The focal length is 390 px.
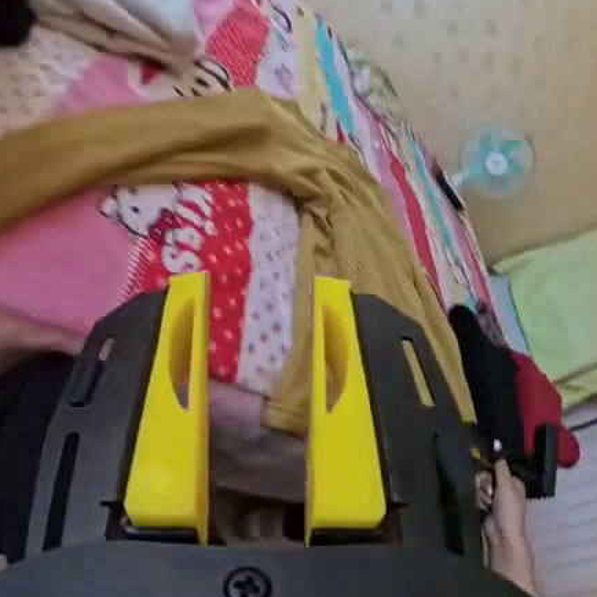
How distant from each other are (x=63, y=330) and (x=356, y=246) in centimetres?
42.3

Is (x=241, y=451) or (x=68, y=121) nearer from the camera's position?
(x=68, y=121)

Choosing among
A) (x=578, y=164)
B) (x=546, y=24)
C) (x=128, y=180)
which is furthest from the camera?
(x=578, y=164)

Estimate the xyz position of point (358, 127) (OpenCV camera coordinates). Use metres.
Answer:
(0.176, -0.485, 1.038)

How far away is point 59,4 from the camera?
29.3cm

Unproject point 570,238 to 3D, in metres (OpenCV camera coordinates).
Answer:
(1.955, -0.411, 2.395)

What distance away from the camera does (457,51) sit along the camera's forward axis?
151.5 cm

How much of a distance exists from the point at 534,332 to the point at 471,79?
5.152 ft

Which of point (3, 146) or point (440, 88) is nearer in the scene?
point (3, 146)

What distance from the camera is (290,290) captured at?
16.67 inches

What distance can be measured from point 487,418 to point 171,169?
0.776 metres

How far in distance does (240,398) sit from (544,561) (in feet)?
9.646

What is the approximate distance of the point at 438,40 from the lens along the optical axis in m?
1.485

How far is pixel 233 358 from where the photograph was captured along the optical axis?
332 millimetres

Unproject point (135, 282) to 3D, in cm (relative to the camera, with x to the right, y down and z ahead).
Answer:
(-12.4, -1.2, 27.8)

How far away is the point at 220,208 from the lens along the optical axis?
0.385m

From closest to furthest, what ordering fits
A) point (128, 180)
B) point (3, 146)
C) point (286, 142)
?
point (3, 146)
point (128, 180)
point (286, 142)

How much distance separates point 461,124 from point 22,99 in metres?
2.039

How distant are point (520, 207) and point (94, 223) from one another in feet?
8.399

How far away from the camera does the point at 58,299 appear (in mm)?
232

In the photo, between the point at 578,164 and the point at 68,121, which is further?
the point at 578,164

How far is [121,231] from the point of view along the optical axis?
0.920ft

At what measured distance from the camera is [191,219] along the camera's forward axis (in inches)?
13.64
